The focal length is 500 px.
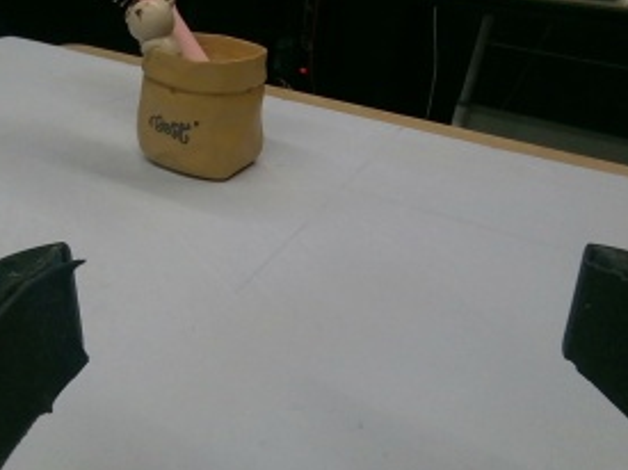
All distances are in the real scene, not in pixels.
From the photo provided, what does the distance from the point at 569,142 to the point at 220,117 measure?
1551 mm

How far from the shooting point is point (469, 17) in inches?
61.42

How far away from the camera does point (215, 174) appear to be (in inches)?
12.45

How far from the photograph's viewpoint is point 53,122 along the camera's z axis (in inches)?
14.93

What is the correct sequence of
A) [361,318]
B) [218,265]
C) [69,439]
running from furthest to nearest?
1. [218,265]
2. [361,318]
3. [69,439]

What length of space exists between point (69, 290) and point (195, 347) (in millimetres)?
124

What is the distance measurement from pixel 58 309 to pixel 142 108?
0.27 metres

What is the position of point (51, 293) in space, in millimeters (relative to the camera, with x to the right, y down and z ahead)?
(-40, 9, 72)

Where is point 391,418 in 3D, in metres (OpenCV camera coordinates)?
(0.027, 0.066, 0.177)

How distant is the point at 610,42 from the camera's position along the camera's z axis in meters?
1.44

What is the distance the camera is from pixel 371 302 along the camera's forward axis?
0.23 metres

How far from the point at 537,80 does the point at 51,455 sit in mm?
1689

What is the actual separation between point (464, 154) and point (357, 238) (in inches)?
6.93

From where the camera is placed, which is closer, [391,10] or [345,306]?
[345,306]

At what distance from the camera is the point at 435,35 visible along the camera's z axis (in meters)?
1.62

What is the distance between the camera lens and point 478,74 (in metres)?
1.62

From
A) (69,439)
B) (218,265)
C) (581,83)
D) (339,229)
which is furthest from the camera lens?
(581,83)

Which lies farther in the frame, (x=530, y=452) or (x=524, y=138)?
(x=524, y=138)

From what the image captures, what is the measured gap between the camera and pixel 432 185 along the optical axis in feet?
1.15

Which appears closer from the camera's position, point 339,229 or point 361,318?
point 361,318

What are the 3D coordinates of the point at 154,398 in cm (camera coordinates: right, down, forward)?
(-5.7, 5.8, 17.1)

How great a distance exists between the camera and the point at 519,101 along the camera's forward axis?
1.61 meters

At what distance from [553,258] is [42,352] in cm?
27.3
